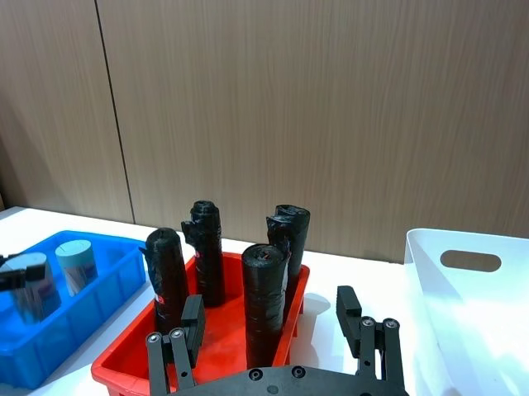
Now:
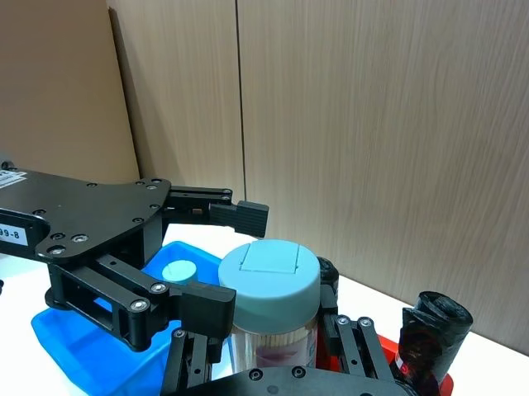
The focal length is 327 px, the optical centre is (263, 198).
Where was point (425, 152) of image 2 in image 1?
[271, 120]
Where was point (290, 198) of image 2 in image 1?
[172, 179]
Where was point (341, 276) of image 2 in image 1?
[226, 239]
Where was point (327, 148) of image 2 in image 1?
[198, 128]
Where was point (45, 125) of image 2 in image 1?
out of view
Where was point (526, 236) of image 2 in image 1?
[343, 170]
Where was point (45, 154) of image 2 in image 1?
out of view
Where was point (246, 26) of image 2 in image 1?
[110, 26]
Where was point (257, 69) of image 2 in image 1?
[125, 65]
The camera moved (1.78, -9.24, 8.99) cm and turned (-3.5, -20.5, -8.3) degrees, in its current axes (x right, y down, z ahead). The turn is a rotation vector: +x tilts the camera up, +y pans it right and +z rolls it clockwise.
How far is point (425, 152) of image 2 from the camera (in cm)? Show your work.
Match in image 1: (271, 120)
Lens distortion: small
With the camera's turn undone = (271, 120) rotated by (3.5, 20.5, 8.3) degrees = (410, 102)
Shift in y = 102 − 152 = -50 px
Pixels from centre = 102 − 198 = -96 px
Depth = (focal length × move down − pixels from centre × move ahead) / shift = (327 × (-9.24) − (-96) × 8.99) / (-50) = (-3021.48 − (-863.04)) / (-50) = -2158.44 / (-50) = 43.2 cm
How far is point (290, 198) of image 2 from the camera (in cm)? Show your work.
Match in image 1: (172, 179)
Lens distortion: small
With the camera's turn undone = (172, 179) rotated by (3.5, 20.5, 8.3) degrees = (296, 155)
Shift in y = 155 − 198 = -43 px
Pixels from centre = 155 − 198 = -43 px
Depth = (focal length × move down − pixels from centre × move ahead) / shift = (327 × (-9.24) − (-43) × 8.99) / (-43) = (-3021.48 − (-386.57)) / (-43) = -2634.91 / (-43) = 61.3 cm
